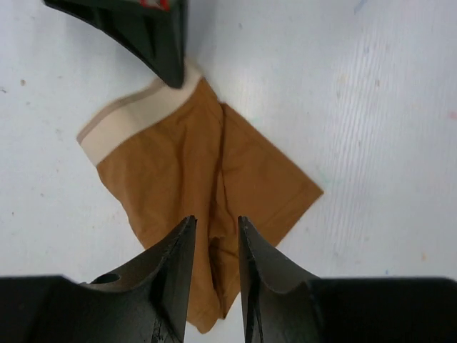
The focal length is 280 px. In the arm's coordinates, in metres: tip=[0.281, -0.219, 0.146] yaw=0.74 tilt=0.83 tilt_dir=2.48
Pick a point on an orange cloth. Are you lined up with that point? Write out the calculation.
Orange cloth: at (173, 153)
Where the gripper would land if lowered straight down: (246, 194)
Offset right in the image ≈ -0.071 m
Offset up in the image ≈ 0.041 m
Image right, in the arm's axes = (cos(yaw), sin(yaw)) = (cos(0.74), sin(0.74)) = (0.738, 0.674)
Image up, in the arm's axes = (-sin(yaw), cos(yaw)) = (-0.674, 0.738)
Move = offset right × image right + offset up × image up = -0.071 × (0.738, 0.674) + 0.041 × (-0.674, 0.738) = (-0.080, -0.018) m
Goal = tip + move = (0.281, -0.219) + (-0.080, -0.018) = (0.201, -0.237) m
Length of the move = √((-0.080)² + (-0.018)²) = 0.082 m
Lined up (within 0.02 m)? 0.082 ≥ 0.02, so no
